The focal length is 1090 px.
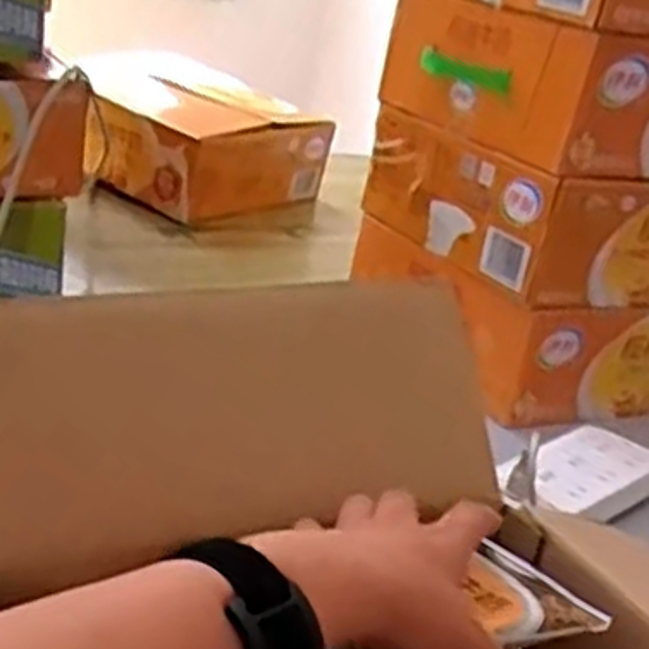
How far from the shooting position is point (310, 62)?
7.066 ft

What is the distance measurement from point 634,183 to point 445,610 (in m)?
0.60

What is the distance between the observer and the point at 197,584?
1.142 ft

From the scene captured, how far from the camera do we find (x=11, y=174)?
0.95m

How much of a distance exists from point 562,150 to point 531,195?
0.04 metres

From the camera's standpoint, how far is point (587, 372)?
99.8 cm

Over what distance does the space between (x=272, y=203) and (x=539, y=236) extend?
606 mm

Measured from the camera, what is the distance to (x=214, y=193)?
4.486 ft

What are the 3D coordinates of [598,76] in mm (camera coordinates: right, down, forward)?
(200, -181, 876)

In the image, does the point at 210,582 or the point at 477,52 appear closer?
the point at 210,582

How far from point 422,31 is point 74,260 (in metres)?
0.45

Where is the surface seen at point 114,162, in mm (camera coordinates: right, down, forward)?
(-262, -200, 1363)

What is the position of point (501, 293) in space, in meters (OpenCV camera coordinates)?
(0.149, -0.024, 0.973)

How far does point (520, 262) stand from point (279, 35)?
4.234 ft

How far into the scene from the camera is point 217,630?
0.34m

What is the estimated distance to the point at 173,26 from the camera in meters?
1.97

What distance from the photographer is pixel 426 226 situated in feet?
3.43

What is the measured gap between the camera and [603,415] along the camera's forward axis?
40.78 inches

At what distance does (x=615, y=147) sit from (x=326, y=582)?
24.29 inches
